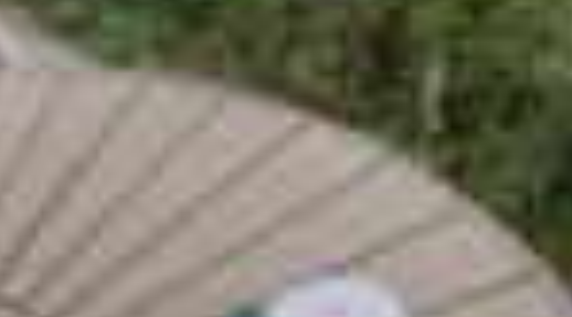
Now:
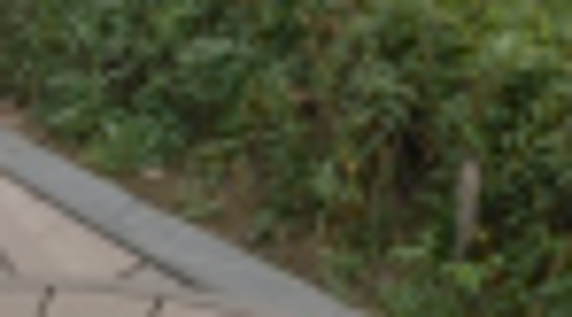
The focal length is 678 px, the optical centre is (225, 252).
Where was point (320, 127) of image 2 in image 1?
[302, 24]
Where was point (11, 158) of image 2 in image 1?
[15, 46]
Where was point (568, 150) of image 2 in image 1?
[521, 56]
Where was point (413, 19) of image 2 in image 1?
out of view
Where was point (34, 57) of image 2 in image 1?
out of view
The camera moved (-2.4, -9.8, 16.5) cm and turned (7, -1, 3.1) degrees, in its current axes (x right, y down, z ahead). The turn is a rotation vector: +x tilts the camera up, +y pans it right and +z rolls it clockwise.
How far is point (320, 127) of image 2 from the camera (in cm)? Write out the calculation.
Match in image 1: (302, 24)
Lens distortion: too large to triangulate
Depth by eye ≈ 166.1 cm
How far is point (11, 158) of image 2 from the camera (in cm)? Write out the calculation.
Match in image 1: (15, 46)
Lens distortion: too large to triangulate
Depth by eye ≈ 211.8 cm
